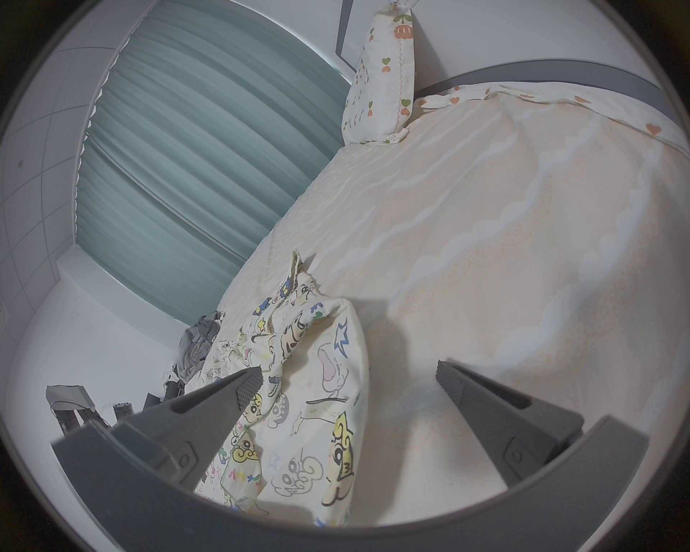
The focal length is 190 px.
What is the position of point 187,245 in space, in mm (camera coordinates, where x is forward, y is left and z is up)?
(1469, 1530, 299)

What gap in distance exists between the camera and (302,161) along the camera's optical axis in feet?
4.068

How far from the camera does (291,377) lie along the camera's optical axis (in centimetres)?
16.6

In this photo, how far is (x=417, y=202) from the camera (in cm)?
18.5

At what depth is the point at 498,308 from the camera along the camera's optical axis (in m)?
0.082

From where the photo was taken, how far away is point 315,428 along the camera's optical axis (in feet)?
0.347

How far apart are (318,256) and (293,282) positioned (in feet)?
0.192

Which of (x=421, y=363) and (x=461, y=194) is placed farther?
(x=461, y=194)

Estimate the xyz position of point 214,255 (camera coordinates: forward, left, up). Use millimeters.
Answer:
(1582, 1269, 200)

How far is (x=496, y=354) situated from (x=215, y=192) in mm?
1790

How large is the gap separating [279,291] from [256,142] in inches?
54.27

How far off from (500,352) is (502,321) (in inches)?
0.64

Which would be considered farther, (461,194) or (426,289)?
(461,194)

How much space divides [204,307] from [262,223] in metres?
1.420

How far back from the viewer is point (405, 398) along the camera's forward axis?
0.092 metres

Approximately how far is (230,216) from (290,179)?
2.024ft

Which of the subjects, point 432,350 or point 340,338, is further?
point 340,338

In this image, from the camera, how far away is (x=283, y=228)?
79.3 centimetres

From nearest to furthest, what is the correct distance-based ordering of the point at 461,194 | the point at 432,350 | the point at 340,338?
the point at 432,350, the point at 340,338, the point at 461,194

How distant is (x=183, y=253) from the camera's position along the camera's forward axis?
1508 millimetres

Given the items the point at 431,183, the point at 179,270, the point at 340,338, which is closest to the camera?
the point at 340,338

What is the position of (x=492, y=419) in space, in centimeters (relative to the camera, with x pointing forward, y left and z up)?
(4.4, -5.2, -5.0)

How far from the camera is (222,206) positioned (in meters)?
1.337
